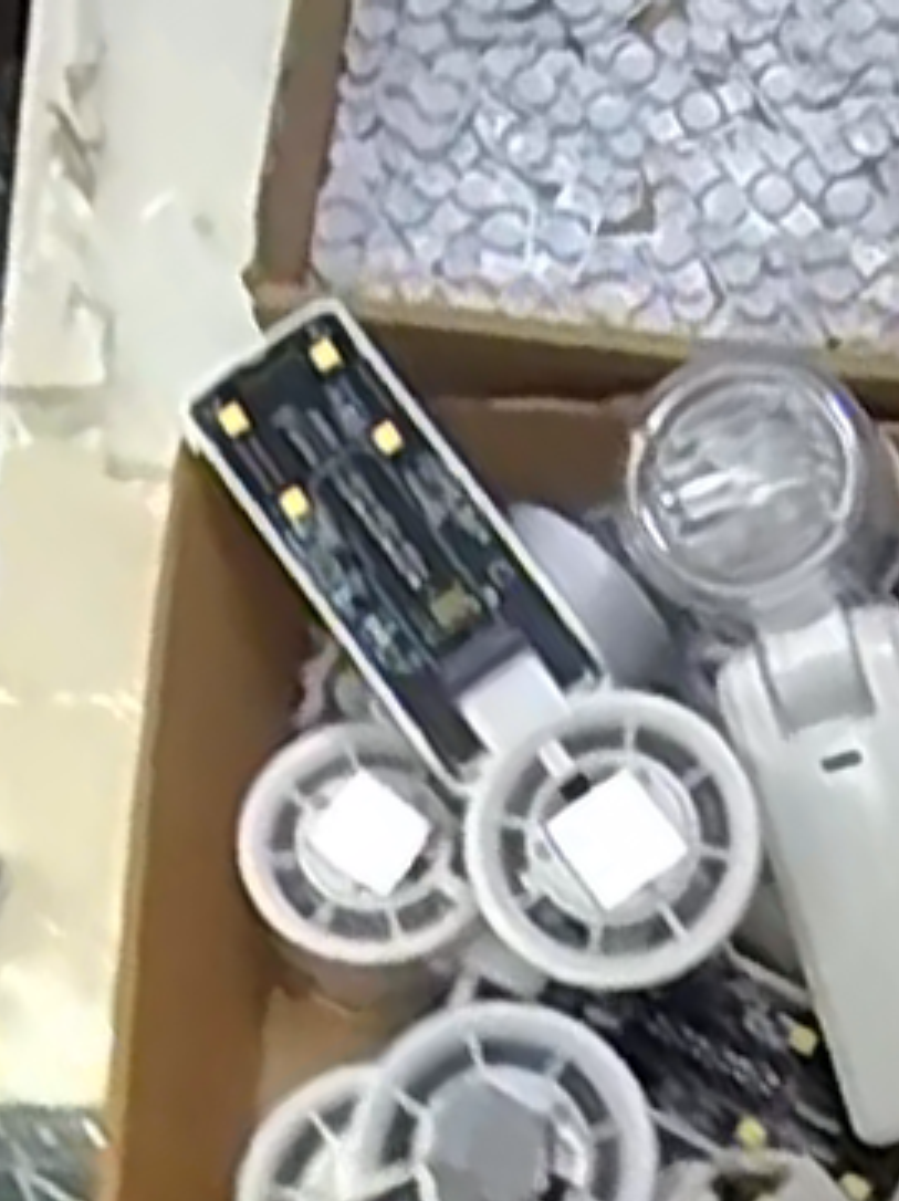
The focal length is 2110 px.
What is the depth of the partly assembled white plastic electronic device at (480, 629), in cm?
44.1
